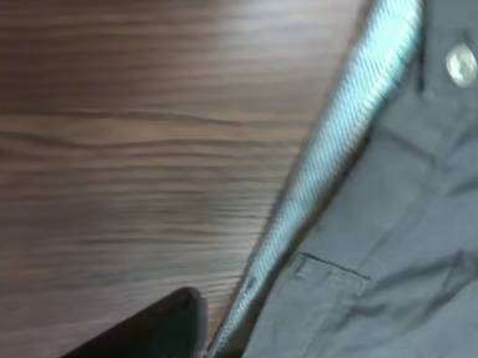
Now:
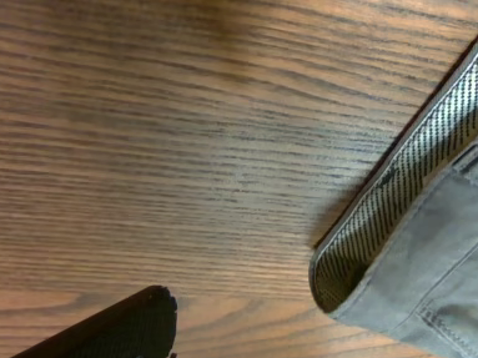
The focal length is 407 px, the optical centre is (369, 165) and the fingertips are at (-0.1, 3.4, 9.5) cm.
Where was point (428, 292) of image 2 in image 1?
out of view
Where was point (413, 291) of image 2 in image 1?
out of view
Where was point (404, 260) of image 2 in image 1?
[272, 342]
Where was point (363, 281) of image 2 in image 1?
out of view
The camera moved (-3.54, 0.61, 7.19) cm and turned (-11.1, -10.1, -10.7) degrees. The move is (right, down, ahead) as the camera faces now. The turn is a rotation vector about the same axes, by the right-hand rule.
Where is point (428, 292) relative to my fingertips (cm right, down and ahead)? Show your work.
Match in image 1: out of view, so can't triangulate
Depth ≈ 15.8 cm
Right of the camera = (x - centre x) × depth / focal length = (428 - 369) × 15.8 / 407 = 2.3 cm
Down from the camera = (y - centre y) × depth / focal length = (292 - 165) × 15.8 / 407 = 4.9 cm
Offset = (right, down, depth) - fingertips = (2.3, 4.9, 15.8) - (-0.1, 3.4, 9.5) = (2.4, 1.5, 6.3) cm
Between the fingers? no
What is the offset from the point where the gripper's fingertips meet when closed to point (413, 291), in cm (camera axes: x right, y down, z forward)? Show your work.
Match in image 1: out of view, so can't triangulate
Depth ≈ 15.4 cm
Right of the camera = (x - centre x) × depth / focal length = (413 - 369) × 15.4 / 407 = 1.7 cm
Down from the camera = (y - centre y) × depth / focal length = (291 - 165) × 15.4 / 407 = 4.8 cm
Offset = (right, down, depth) - fingertips = (1.7, 4.8, 15.4) - (-0.1, 3.4, 9.5) = (1.8, 1.4, 5.9) cm
Between the fingers? no
